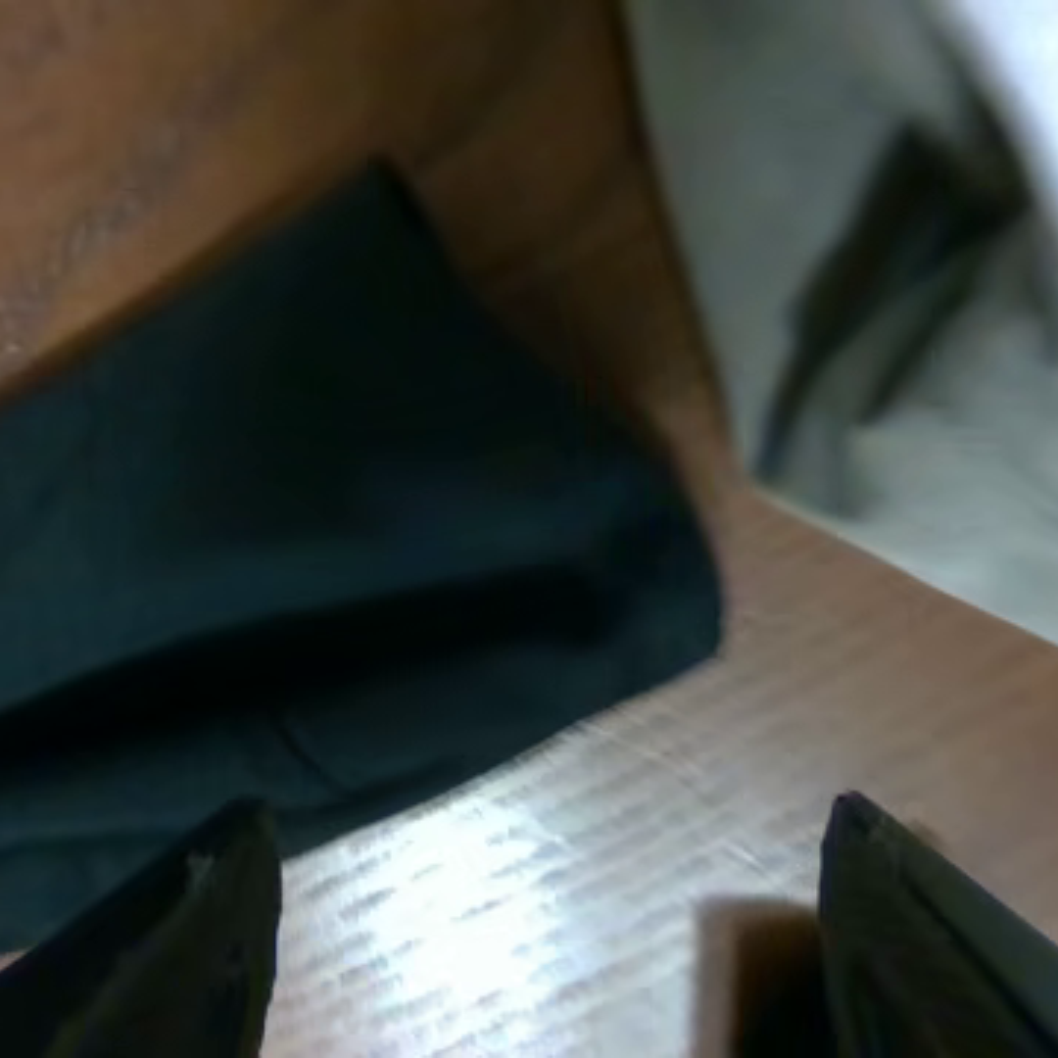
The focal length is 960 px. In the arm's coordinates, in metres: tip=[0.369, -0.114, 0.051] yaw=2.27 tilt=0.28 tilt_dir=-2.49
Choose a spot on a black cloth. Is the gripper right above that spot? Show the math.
Black cloth: at (292, 562)
Where the gripper would land: (543, 689)
Error right in the image ≈ -0.041 m
Error up in the image ≈ 0.020 m
Image right, in the arm's axes = (cos(yaw), sin(yaw)) = (cos(2.27), sin(2.27)) = (-0.644, 0.765)
Image up, in the arm's axes = (-sin(yaw), cos(yaw)) = (-0.765, -0.644)
Move = error right × image right + error up × image up = -0.041 × (-0.644, 0.765) + 0.020 × (-0.765, -0.644) = (0.011, -0.044) m
Target = tip + move = (0.369, -0.114) + (0.011, -0.044) = (0.380, -0.158) m
Distance to move = √(0.011² + (-0.044)²) = 0.045 m
Lined up (within 0.02 m)? 0.045 ≥ 0.02, so no
